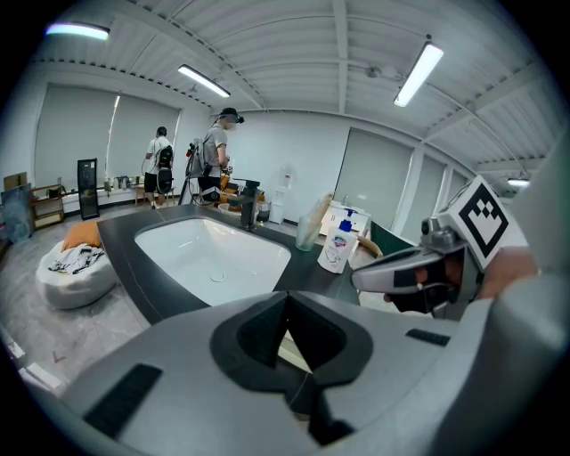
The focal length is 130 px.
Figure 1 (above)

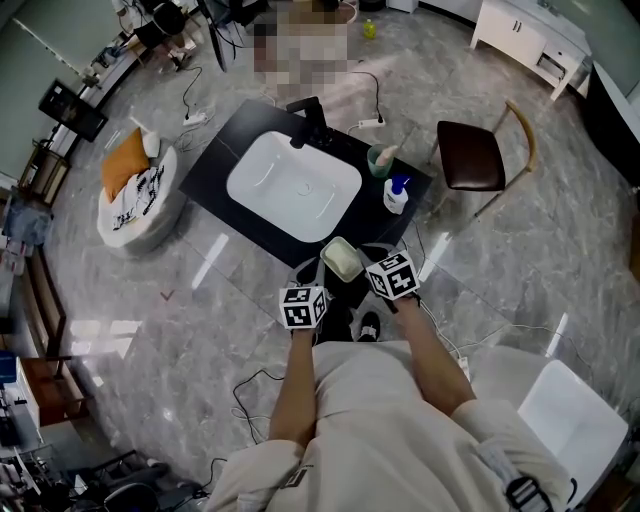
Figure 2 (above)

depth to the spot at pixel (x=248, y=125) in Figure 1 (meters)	2.95
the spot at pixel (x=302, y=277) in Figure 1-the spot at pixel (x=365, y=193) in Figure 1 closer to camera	spot at pixel (x=302, y=277) in Figure 1
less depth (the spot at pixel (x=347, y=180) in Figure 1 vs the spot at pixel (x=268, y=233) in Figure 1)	spot at pixel (x=268, y=233) in Figure 1
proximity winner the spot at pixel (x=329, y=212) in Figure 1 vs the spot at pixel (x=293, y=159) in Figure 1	spot at pixel (x=329, y=212) in Figure 1
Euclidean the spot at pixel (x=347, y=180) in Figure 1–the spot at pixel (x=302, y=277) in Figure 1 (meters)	3.00
